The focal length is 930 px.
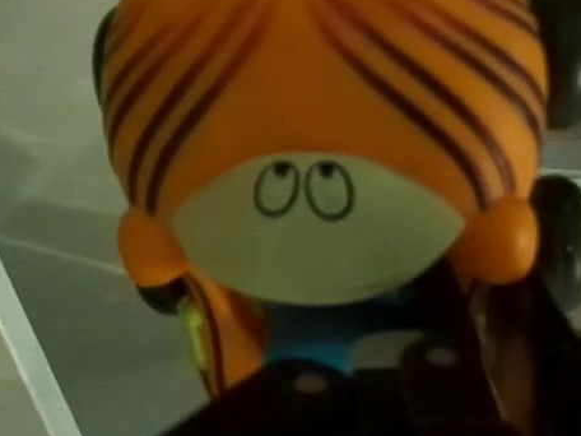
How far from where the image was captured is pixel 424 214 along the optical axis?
14.1 cm

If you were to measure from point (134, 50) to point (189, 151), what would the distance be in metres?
0.020

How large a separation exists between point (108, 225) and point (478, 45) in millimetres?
564

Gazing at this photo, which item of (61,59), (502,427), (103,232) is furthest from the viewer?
(103,232)

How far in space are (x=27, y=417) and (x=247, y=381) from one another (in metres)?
0.304

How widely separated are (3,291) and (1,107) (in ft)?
0.972

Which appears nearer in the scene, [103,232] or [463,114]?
[463,114]

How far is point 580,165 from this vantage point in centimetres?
86.8

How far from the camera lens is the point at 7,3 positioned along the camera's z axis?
613 mm

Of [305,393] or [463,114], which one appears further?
[463,114]

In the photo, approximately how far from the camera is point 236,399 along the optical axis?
11.7 cm

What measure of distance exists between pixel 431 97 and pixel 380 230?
0.021 meters

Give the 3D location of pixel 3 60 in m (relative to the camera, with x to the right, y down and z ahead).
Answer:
(-0.194, -0.107, 0.632)

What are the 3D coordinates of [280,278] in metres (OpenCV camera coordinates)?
(-0.001, 0.009, 0.146)

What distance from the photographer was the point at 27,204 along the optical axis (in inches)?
26.81

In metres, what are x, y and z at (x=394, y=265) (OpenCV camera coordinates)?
(0.016, 0.007, 0.144)

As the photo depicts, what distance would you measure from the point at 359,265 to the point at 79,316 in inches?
23.84

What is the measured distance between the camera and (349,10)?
5.46 inches

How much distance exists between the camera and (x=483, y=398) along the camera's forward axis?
118 mm

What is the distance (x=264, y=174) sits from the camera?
0.142 m

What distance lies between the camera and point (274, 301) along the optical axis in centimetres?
14.8

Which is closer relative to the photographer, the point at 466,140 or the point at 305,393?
the point at 305,393

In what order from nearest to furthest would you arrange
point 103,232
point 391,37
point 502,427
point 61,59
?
point 502,427, point 391,37, point 61,59, point 103,232
